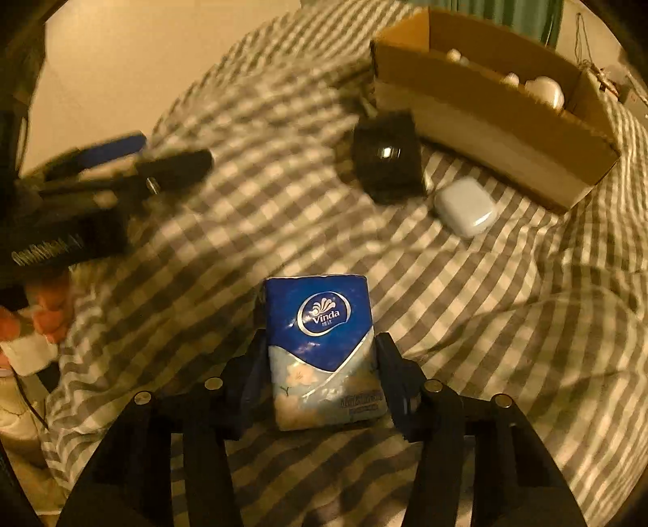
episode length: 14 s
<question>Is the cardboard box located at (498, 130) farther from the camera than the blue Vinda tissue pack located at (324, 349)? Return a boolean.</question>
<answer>true</answer>
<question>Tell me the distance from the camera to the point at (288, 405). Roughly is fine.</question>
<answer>94 millimetres</answer>
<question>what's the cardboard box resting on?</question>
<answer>checkered fabric</answer>
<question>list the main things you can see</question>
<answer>tissue pack, cardboard box, pale rounded case, dark shiny object, checkered cloth, black grippers</answer>
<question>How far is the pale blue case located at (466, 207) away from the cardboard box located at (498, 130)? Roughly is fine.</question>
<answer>72 millimetres</answer>
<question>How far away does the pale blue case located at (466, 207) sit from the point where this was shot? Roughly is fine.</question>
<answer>173 millimetres</answer>
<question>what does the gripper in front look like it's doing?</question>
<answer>gripping a small packet</answer>
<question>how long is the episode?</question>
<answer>14 s</answer>
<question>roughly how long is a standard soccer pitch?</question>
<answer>A standard soccer pitch is about 105 metres long.</answer>
